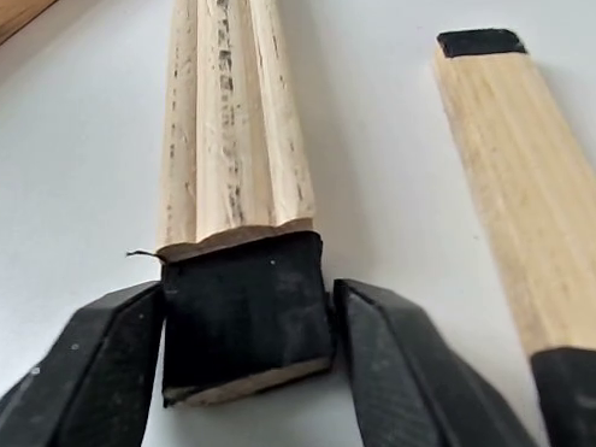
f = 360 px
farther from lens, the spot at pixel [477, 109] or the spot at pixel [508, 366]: the spot at pixel [477, 109]
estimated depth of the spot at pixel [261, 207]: 95 millimeters
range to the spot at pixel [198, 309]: 88 millimeters
